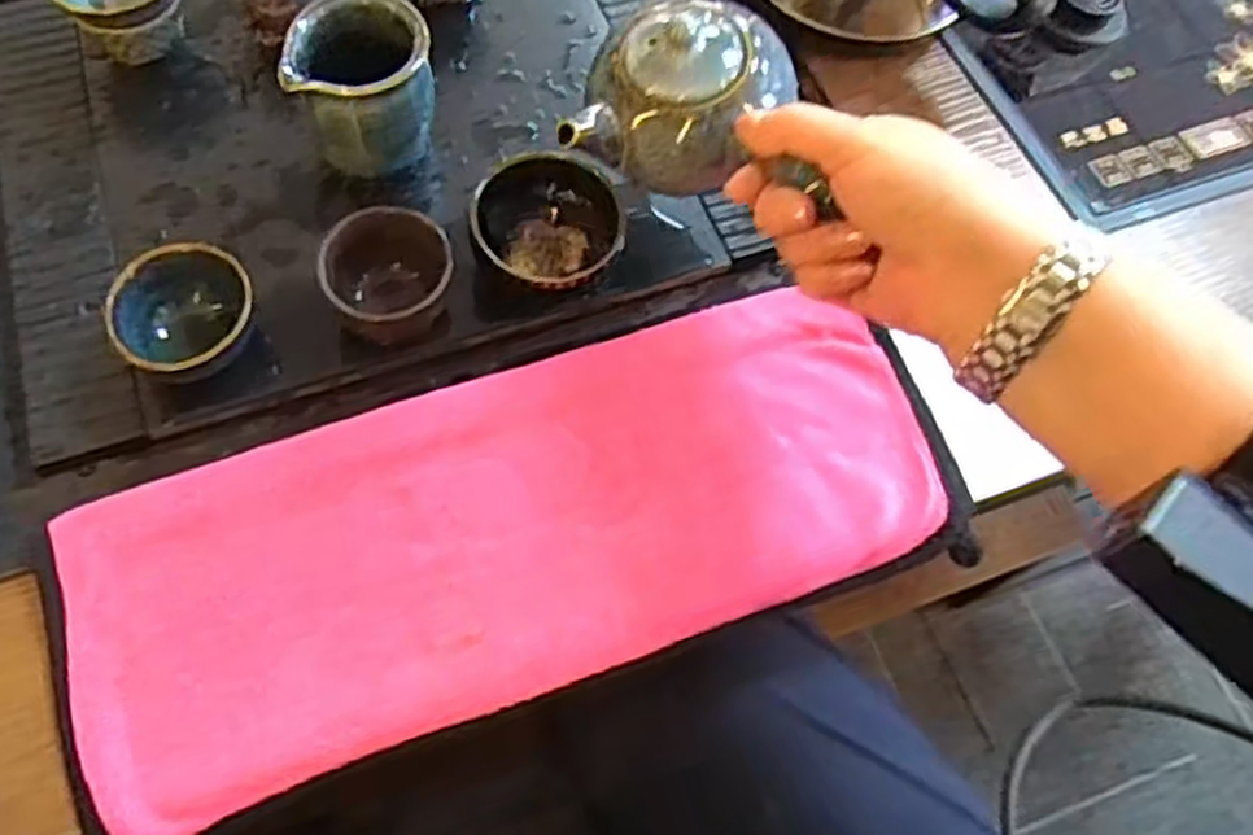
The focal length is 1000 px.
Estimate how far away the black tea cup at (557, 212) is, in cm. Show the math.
Opposite edges: (467, 220), (627, 220)
Physical size ≈ 7.7 cm
Apparent size = 627 − 467 = 160 px
Depth = focal length × physical size / apparent size = 1000 × 7.7 / 160 = 48.1 cm
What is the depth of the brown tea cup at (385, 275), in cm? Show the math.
Opposite edges: (385, 206), (385, 345)
Physical size ≈ 6.5 cm
Apparent size = 345 − 206 = 139 px
Depth = focal length × physical size / apparent size = 1000 × 6.5 / 139 = 46.8 cm
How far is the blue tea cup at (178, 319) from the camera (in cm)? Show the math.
Opposite edges: (102, 308), (255, 308)
Physical size ≈ 6.9 cm
Apparent size = 255 − 102 = 153 px
Depth = focal length × physical size / apparent size = 1000 × 6.9 / 153 = 45.1 cm
